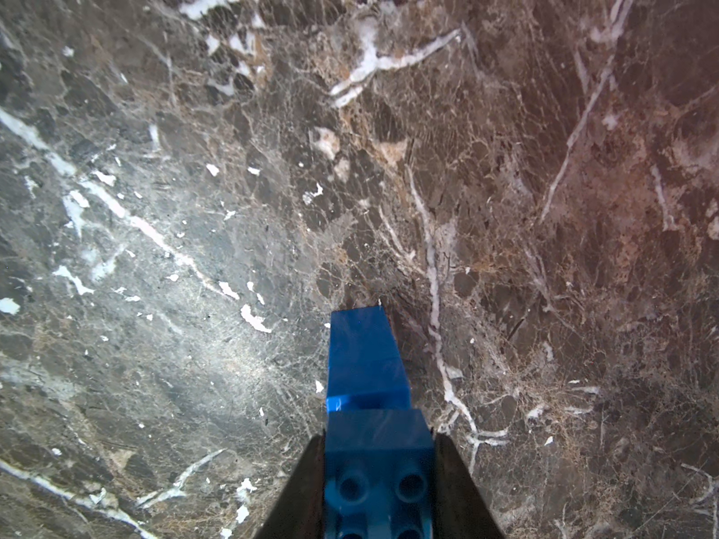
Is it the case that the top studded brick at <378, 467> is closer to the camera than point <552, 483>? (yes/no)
yes
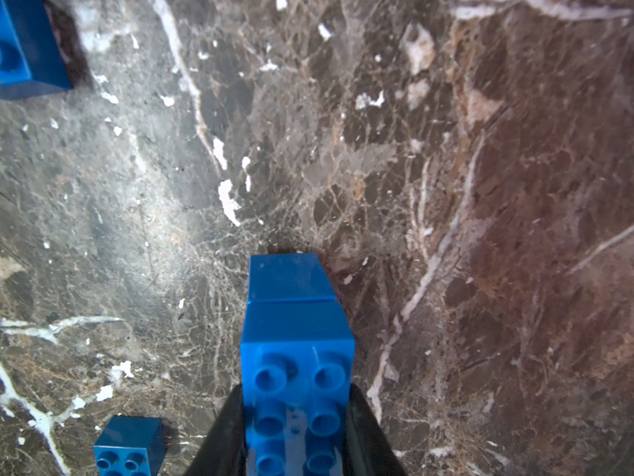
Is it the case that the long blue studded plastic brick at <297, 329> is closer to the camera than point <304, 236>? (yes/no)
yes
